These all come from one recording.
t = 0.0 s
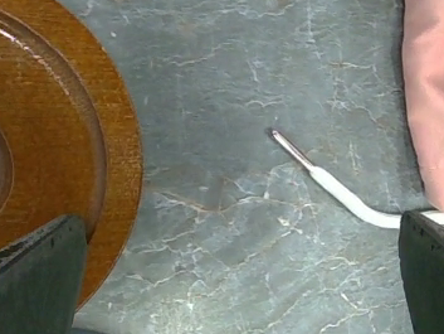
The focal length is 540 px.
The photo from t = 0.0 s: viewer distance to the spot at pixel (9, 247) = 12.0 centimetres
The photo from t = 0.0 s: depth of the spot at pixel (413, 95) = 18.8 centimetres
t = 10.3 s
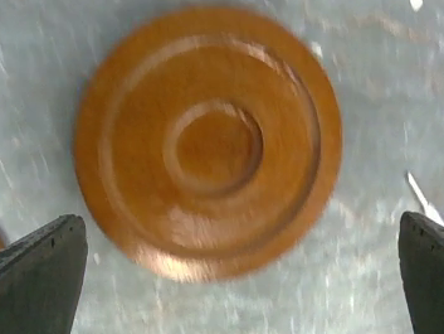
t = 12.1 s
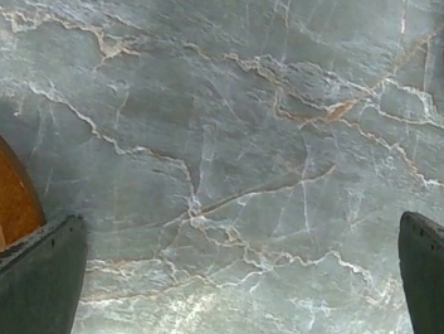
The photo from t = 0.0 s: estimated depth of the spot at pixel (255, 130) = 17.8 centimetres
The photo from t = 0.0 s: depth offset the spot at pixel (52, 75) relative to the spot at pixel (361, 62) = -4.0 centimetres
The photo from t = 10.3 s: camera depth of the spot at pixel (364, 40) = 23.9 centimetres
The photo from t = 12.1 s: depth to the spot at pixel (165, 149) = 15.6 centimetres
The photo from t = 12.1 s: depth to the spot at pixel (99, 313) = 16.1 centimetres
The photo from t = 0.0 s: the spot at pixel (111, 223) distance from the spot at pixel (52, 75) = 4.4 centimetres
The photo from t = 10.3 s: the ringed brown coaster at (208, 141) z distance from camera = 21.7 centimetres
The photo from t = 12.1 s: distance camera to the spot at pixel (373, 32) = 16.3 centimetres
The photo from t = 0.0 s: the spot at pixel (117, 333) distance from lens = 17.2 centimetres
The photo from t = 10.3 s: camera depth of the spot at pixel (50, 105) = 20.5 centimetres
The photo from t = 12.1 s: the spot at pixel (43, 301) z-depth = 12.0 centimetres
